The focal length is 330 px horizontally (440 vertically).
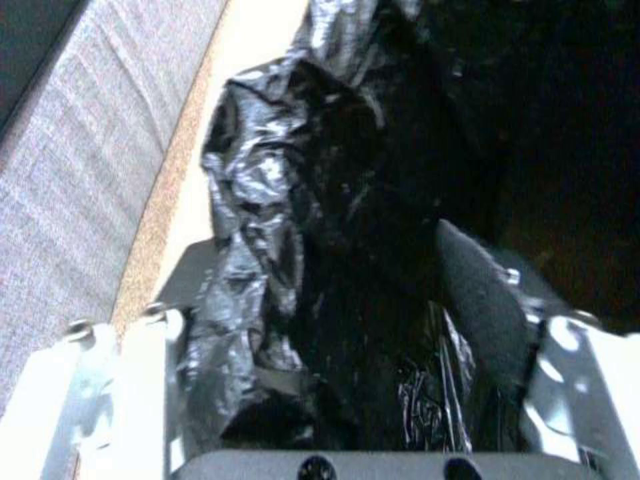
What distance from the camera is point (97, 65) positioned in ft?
1.21

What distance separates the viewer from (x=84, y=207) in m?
0.35

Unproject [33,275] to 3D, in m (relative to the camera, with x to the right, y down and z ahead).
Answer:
(-0.265, 0.026, 0.296)

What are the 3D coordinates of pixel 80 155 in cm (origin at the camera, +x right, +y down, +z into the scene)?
(-26.1, -6.7, 34.8)

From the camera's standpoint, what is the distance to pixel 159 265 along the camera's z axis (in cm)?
42.2

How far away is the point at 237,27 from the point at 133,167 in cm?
31.1

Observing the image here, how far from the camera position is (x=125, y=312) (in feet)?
1.30

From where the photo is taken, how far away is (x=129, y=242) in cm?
42.9

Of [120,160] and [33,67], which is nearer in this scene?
[33,67]

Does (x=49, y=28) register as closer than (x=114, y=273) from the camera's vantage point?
Yes

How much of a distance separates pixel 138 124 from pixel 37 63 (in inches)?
5.39

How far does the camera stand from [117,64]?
1.301 feet

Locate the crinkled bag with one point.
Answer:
(267,166)

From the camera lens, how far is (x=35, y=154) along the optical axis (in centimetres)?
30.0

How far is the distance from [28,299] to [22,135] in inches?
4.38

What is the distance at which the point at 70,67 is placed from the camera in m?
0.34
